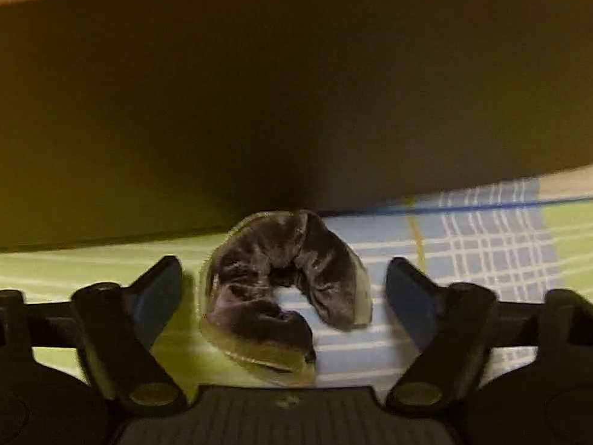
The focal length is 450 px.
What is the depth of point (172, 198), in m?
0.150
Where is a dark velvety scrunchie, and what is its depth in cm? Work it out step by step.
Position in the image: (273, 250)
Endpoints: (224, 351), (339, 238)
Span in pixels = √((339 - 224)² + (351 - 238)²) = 161 px
Real span ≈ 5.0 cm
Distance = focal length × real span / span in pixels = 450 × 5.0 / 161 = 14.0 cm
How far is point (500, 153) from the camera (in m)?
0.177
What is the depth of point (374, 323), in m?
0.167
